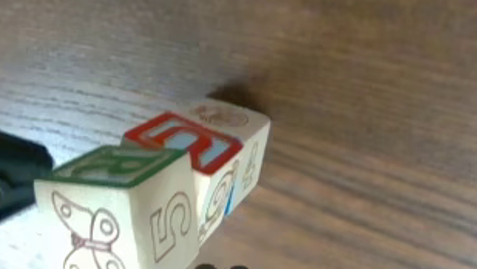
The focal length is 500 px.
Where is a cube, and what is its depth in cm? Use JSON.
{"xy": [116, 200], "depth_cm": 11.3}
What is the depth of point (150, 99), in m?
0.211
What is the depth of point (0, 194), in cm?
13.6
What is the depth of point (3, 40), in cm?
23.5
